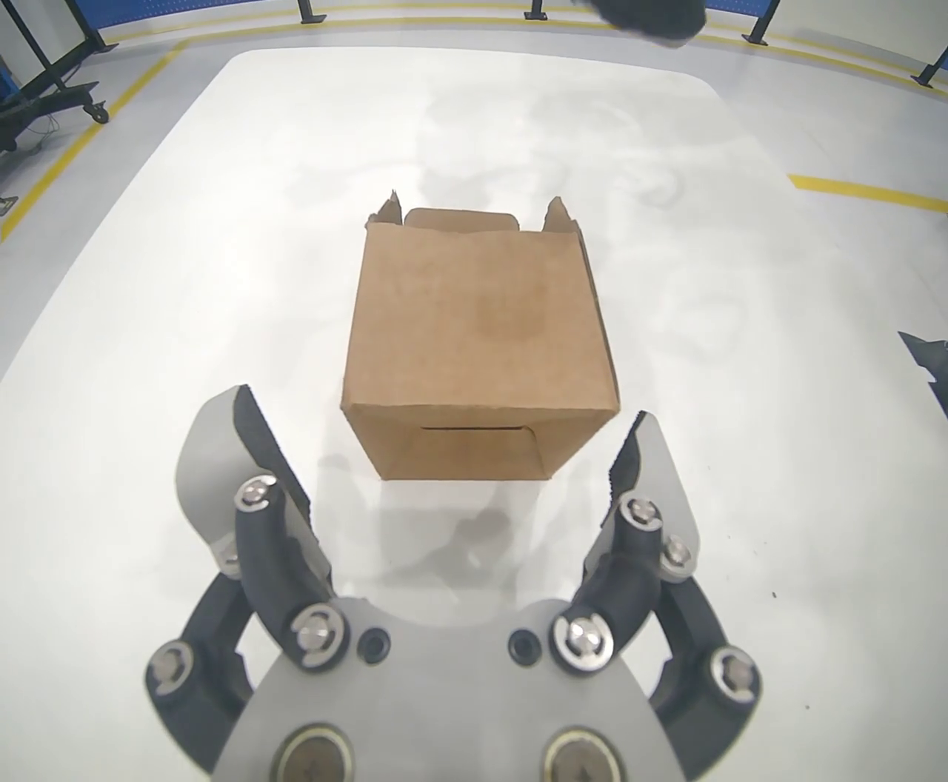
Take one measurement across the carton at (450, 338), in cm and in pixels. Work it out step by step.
Physical size ≈ 7.8 cm
Edge pixels: (350, 338), (607, 339)
Size in the image = √((607 − 350)² + (339 − 338)²) = 257 px
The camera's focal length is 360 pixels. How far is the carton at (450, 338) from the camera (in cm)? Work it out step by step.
Distance = focal length × physical size ÷ size in the image = 360 × 7.8 ÷ 257 = 10.9 cm
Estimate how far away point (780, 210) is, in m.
0.288
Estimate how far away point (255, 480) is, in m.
0.077
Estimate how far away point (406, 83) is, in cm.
36.4
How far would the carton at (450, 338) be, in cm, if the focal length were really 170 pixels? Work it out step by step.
Distance = focal length × physical size ÷ size in the image = 170 × 7.8 ÷ 257 = 5.2 cm
